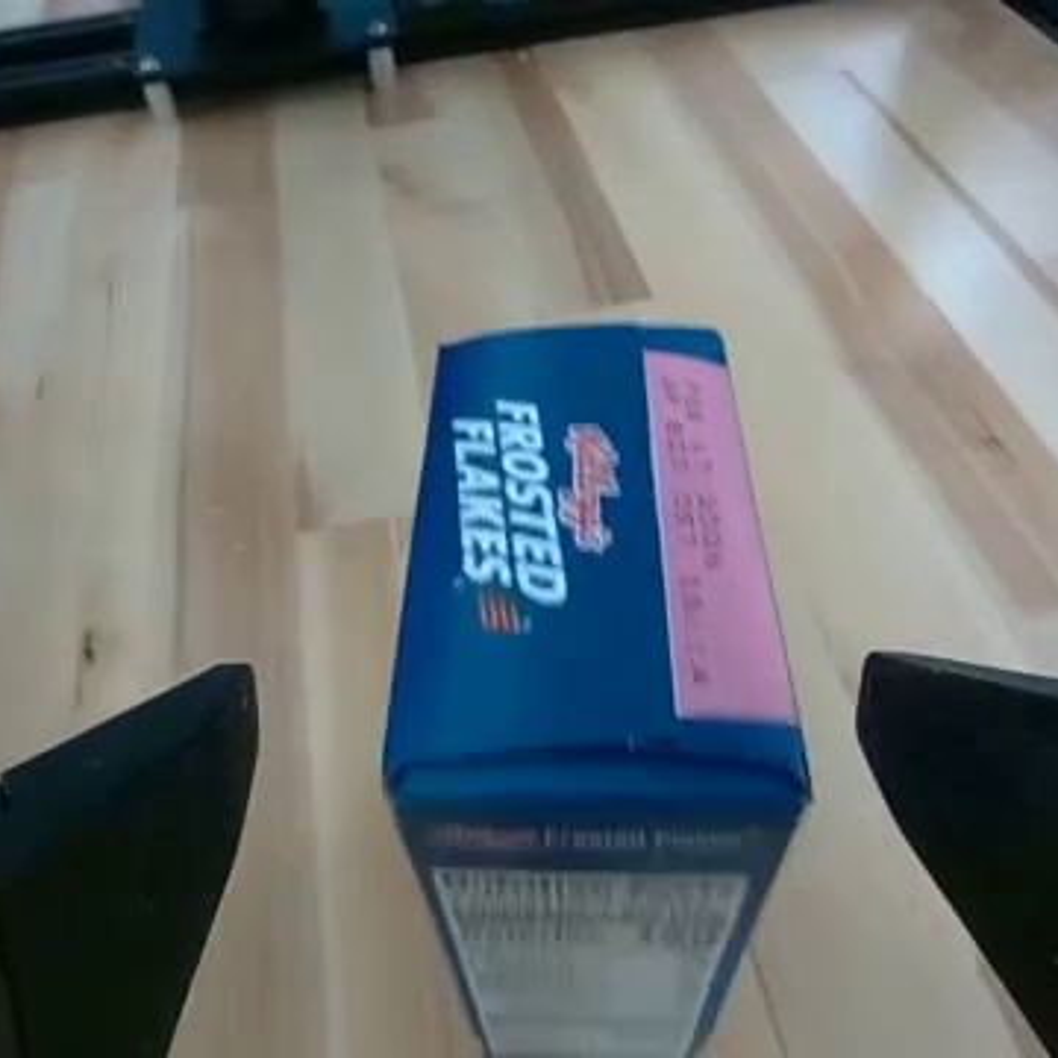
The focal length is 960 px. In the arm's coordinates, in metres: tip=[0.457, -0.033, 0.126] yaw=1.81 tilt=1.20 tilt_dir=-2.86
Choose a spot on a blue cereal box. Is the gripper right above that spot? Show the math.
Blue cereal box: pixel (598, 783)
Spot straight below the gripper: (554, 705)
Offset right in the picture ~ 0.003 m
Offset up in the picture ~ -0.015 m
Picture right, in the arm's axes = (cos(yaw), sin(yaw)) = (cos(1.81), sin(1.81)) = (-0.237, 0.972)
Picture up, in the arm's axes = (-sin(yaw), cos(yaw)) = (-0.972, -0.237)
Move = offset right * picture right + offset up * picture up = 0.003 * (-0.237, 0.972) + (-0.015) * (-0.972, -0.237) = (0.014, 0.006) m
Target = tip + move = (0.457, -0.033) + (0.014, 0.006) = (0.471, -0.027) m
Length of the move = sqrt(0.014**2 + 0.006**2) = 0.015 m
Lined up (within 0.02 m)? 0.015 < 0.02, so yes
